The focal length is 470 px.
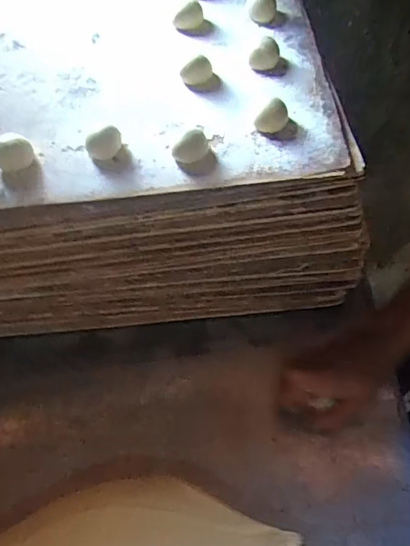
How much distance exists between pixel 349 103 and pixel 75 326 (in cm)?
65.7

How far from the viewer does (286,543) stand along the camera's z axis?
405mm

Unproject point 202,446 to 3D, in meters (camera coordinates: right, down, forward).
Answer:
(-0.002, 0.180, 0.479)

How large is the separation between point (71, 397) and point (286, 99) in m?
0.39

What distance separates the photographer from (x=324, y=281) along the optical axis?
52.2cm

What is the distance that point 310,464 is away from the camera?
1.494ft

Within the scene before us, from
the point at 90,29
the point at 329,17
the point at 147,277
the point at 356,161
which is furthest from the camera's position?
the point at 329,17

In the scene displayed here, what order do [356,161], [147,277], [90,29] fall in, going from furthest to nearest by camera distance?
[90,29] > [147,277] > [356,161]

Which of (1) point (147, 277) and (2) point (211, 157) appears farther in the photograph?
(1) point (147, 277)

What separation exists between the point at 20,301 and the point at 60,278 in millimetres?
64

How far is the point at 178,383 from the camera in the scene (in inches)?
20.33

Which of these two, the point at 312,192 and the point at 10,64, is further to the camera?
the point at 10,64

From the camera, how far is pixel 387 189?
1098 mm

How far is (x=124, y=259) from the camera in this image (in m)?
0.48

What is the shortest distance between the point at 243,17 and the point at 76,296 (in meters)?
0.36

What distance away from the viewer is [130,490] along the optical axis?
0.44 metres

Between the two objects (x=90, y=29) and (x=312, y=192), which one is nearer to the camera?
(x=312, y=192)

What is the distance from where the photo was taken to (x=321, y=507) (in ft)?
1.41

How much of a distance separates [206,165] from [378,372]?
0.27 metres

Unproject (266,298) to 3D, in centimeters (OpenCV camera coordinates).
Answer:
(7.2, 3.0, 54.0)

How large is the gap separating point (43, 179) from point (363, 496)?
1.367ft

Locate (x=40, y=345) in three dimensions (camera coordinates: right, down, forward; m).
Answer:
(-0.193, 0.088, 0.575)

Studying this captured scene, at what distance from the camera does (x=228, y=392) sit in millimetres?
502
